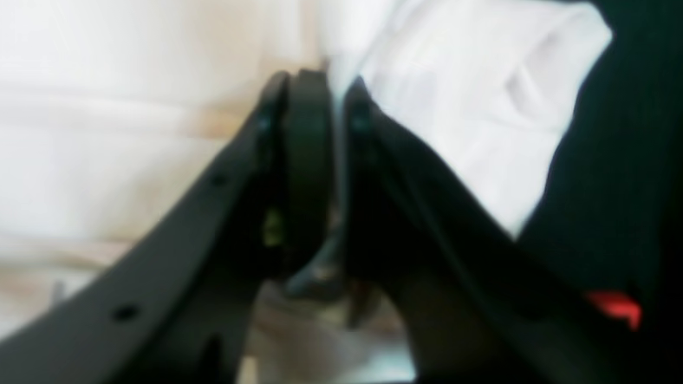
Judging by eye, pixel 543,75 is 13.6 centimeters from the camera.
In this image, the depth of pixel 74,86 is roughly 12.7 centimeters.
Of pixel 66,97 and pixel 144,272, the one sitting further away is pixel 66,97.
Pixel 74,86 and pixel 66,97 are 0.4 centimeters apart.
The distance of pixel 39,185 from pixel 68,11 is about 4.9 centimeters.
The actual distance between pixel 144,272 and pixel 543,75 is close to 11.9 centimeters.
